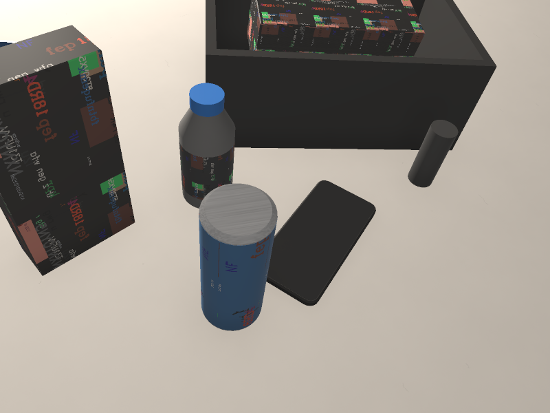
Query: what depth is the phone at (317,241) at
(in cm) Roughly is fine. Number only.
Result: 46
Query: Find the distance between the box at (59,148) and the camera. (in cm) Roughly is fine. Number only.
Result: 34
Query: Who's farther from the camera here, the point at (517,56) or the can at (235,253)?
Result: point at (517,56)
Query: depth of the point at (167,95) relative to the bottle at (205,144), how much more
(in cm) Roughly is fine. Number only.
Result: 18
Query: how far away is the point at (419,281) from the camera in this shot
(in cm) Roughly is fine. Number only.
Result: 46
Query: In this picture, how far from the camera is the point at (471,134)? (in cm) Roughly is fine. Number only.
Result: 61
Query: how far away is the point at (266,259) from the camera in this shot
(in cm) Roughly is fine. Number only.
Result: 34
